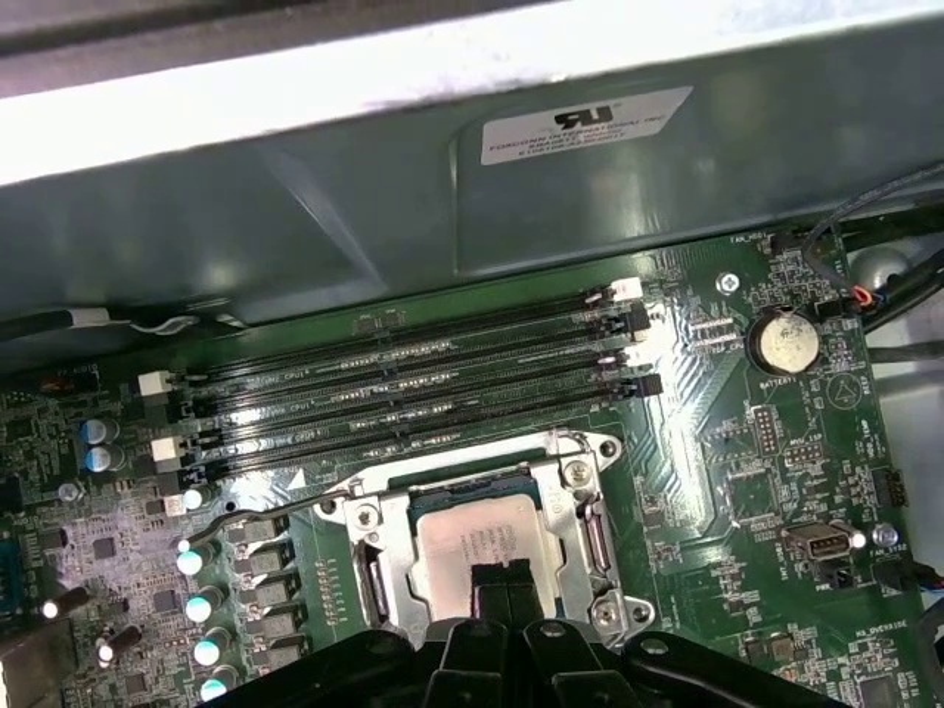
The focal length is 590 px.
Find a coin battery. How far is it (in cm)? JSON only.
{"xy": [782, 344], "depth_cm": 19.3}
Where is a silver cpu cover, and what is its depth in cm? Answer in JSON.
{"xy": [370, 567], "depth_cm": 18.9}
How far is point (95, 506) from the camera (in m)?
0.190
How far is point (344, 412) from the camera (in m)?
0.192
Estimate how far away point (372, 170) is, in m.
0.087
